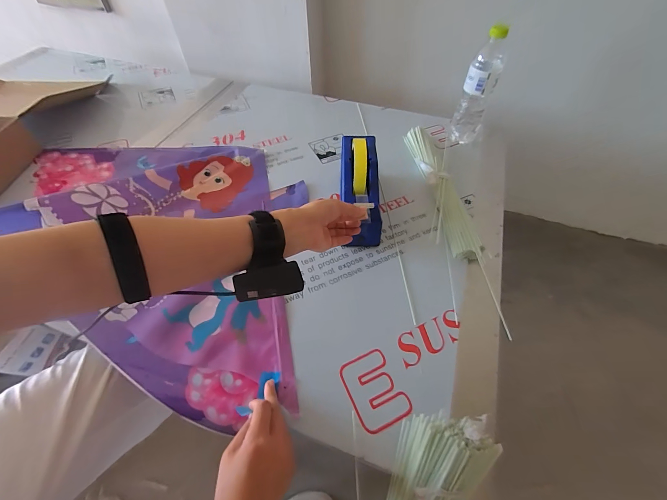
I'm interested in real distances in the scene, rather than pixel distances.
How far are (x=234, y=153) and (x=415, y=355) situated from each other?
58.0 centimetres

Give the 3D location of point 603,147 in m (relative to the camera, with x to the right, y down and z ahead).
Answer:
(0.938, -0.358, 1.051)

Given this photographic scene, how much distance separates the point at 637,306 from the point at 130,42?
2483 mm

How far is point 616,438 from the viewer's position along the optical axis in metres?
0.786

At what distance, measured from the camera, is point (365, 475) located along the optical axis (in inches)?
28.60

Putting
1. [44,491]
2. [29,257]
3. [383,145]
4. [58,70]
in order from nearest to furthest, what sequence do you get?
[29,257] < [44,491] < [383,145] < [58,70]

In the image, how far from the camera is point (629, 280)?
105.5cm

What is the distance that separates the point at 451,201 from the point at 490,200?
0.084 metres

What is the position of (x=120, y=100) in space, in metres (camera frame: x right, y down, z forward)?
(-0.629, -0.442, 0.892)

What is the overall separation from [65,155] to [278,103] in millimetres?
528

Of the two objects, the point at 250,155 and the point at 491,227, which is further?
the point at 250,155

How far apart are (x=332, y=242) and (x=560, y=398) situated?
0.866m

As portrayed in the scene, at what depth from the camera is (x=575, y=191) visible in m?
1.147

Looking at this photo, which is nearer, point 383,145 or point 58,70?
point 383,145

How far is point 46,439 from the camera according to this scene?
36.1cm

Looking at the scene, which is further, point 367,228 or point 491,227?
point 491,227

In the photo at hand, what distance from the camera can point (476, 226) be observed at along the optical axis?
0.579 m

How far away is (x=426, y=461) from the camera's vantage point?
12.07 inches

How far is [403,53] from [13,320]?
105.2cm

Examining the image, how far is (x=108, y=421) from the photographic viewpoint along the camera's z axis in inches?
17.18

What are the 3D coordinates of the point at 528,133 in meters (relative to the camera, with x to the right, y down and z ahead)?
(0.718, -0.430, 1.114)

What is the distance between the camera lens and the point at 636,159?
3.360ft

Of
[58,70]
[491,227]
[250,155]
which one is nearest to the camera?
[491,227]
